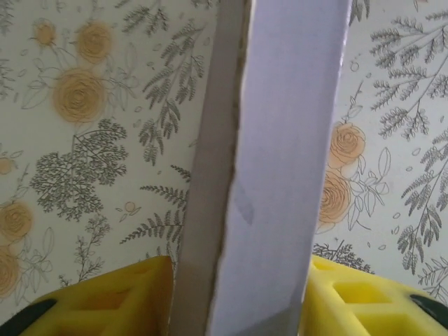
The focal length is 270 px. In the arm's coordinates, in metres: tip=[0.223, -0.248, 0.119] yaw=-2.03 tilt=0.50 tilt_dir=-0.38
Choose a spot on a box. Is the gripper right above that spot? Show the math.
Box: pixel (280, 175)
Going straight down, the gripper lands at: (231, 268)
Gap right in the picture ≈ 0.014 m
Gap up in the picture ≈ 0.031 m
Picture right, in the arm's axes = (cos(yaw), sin(yaw)) = (cos(-2.03), sin(-2.03)) = (-0.443, -0.896)
Picture up, in the arm's axes = (-sin(yaw), cos(yaw)) = (0.896, -0.443)
Move = gap right · picture right + gap up · picture up = 0.014 · (-0.443, -0.896) + 0.031 · (0.896, -0.443) = (0.022, -0.026) m
New position = tip + move = (0.223, -0.248) + (0.022, -0.026) = (0.245, -0.274) m
Length of the move = √(0.022² + (-0.026)²) = 0.034 m
Lined up (within 0.02 m)? 0.034 ≥ 0.02, so no
